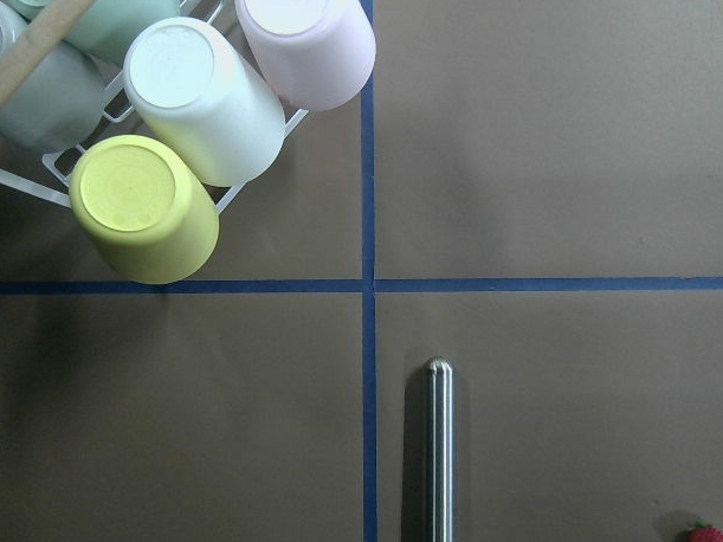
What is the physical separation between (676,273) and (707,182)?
0.242 feet

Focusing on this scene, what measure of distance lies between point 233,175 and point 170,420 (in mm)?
197

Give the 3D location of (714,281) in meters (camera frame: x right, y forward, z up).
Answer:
(0.261, 0.405, -0.007)

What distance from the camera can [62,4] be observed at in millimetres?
259

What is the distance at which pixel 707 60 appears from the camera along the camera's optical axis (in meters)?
0.421

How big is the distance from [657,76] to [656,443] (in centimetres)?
27.6

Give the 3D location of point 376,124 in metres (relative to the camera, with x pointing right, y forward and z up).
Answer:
(0.012, 0.425, 0.113)

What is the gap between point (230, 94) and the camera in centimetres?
27.7

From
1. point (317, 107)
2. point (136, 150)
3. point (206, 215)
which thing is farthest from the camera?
point (317, 107)

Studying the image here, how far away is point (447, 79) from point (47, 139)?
283 mm

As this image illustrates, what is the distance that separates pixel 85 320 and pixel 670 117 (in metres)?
0.470

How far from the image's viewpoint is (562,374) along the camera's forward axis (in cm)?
40.3

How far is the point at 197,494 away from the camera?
40.3cm

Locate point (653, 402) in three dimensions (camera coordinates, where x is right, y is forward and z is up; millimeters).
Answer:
(213, 399, -96)

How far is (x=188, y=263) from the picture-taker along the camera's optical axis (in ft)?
1.039

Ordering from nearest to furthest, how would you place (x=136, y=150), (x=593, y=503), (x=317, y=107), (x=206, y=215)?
(x=136, y=150) < (x=206, y=215) < (x=317, y=107) < (x=593, y=503)

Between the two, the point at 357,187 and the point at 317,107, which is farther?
the point at 357,187

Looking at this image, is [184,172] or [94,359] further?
[94,359]

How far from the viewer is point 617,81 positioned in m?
0.422

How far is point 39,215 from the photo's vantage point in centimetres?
42.7

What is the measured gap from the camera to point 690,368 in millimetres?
400

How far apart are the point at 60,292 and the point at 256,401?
171 mm

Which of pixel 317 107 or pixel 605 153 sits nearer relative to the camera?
pixel 317 107
